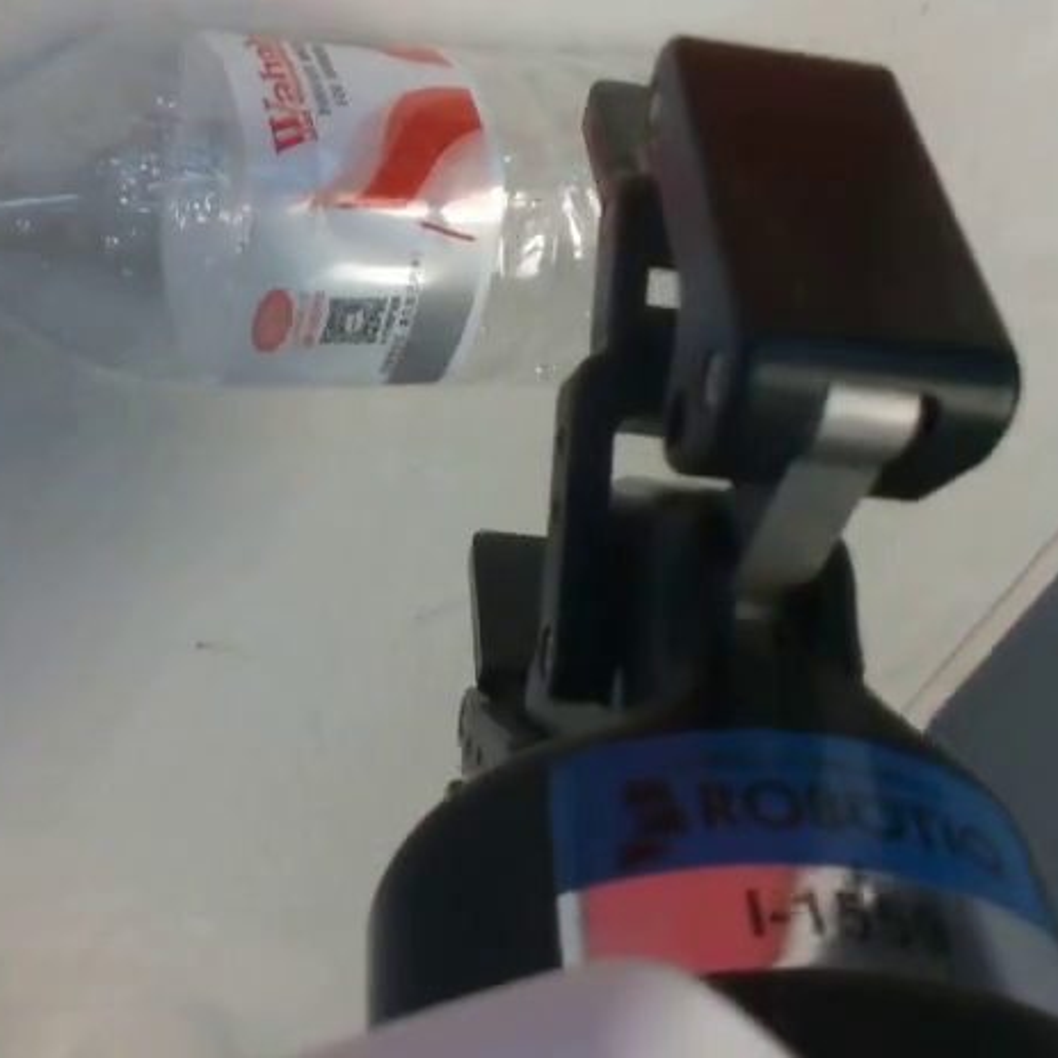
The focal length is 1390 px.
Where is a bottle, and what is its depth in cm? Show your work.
Position in the image: (195, 202)
Opposite edges: (199, 379), (218, 32)
Size in the image = √((218 - 199)² + (379 - 32)²) = 348 px
Physical size ≈ 6.2 cm
Distance from the camera = focal length × physical size / size in the image = 1390 × 6.2 / 348 = 24.8 cm
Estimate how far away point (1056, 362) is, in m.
0.448
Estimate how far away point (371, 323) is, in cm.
25.8
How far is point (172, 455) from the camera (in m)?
0.348
